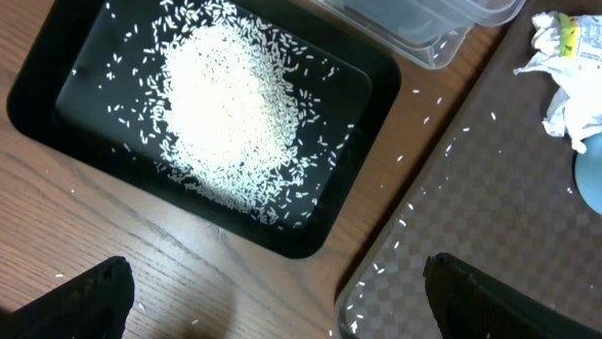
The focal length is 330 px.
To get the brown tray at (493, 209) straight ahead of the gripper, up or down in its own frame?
down

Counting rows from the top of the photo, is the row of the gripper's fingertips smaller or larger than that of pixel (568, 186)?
larger

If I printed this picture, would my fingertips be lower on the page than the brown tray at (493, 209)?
yes

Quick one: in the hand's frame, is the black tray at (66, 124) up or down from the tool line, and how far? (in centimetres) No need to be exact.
down by 3 centimetres

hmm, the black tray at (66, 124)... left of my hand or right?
left

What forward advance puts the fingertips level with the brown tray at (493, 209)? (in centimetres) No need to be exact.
roughly 19 centimetres

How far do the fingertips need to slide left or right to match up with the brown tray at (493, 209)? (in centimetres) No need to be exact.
right by 21 centimetres

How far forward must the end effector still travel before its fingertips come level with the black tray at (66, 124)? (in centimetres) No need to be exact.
roughly 20 centimetres

